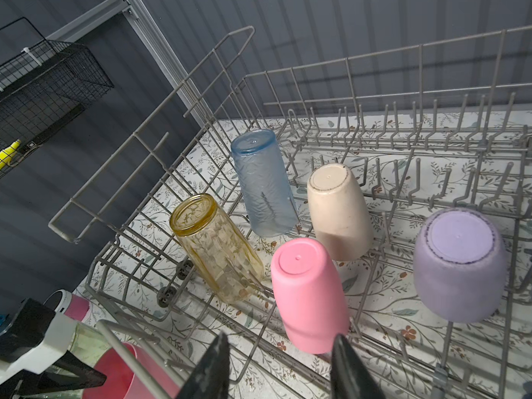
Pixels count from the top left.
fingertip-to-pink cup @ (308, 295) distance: 0.155 meters
